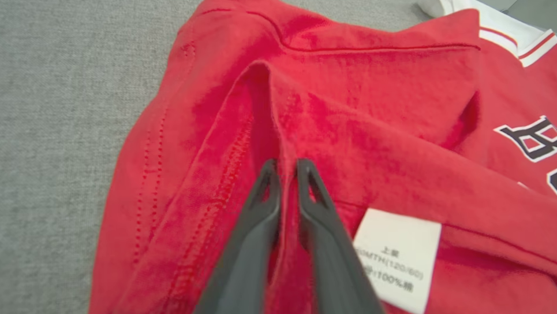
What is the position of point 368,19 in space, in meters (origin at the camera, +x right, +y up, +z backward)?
(0.068, 0.104, -0.210)

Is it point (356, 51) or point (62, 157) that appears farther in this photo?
point (356, 51)

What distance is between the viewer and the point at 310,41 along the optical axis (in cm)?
15.2

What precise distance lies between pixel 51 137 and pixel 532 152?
0.26 m

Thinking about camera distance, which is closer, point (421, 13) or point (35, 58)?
point (35, 58)

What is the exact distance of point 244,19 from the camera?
129mm

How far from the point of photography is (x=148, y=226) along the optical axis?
0.317ft

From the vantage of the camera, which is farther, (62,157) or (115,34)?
(115,34)

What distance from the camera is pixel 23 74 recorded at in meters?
0.11

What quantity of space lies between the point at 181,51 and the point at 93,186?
7.0 cm

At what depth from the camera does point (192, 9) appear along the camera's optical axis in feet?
0.53

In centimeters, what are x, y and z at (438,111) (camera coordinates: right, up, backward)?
(8.5, 2.4, -14.9)

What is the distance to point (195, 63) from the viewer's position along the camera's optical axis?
12.3 cm

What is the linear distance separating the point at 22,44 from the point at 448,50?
0.21m

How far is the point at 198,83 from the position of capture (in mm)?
117

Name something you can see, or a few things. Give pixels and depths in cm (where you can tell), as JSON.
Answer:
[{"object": "white care label", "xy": [400, 260]}, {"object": "red garment", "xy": [371, 98], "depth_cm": 14.8}]

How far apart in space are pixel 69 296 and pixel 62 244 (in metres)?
0.02

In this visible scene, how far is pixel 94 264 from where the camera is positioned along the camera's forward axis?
88mm
